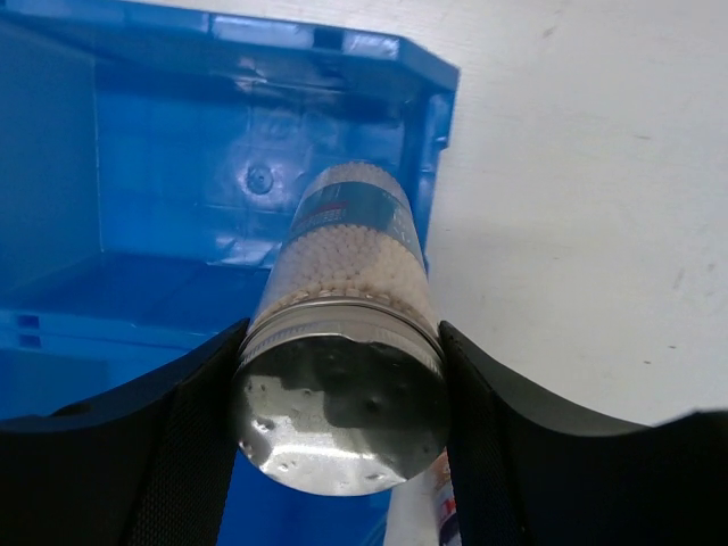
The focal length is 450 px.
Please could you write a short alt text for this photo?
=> Gripper holding a clear, blue-labelled container over a blue plastic bin.
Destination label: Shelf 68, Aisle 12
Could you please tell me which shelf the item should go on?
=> Shelf 68
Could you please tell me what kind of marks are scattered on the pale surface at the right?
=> Small dark specks and scuffs
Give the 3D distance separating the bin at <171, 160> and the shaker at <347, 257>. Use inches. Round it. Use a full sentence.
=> In the real scene, the bin at <171, 160> and the shaker at <347, 257> are separated by 9 inches, point to point.
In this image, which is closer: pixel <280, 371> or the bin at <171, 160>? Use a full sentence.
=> Of pixel <280, 371> and the bin at <171, 160>, the lower depth value goes to pixel <280, 371>.
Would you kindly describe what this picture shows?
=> A black gripper holds a clear container with a shiny metallic end and a blue label, full of small pale pieces, above blue plastic bins on a whitish surface.
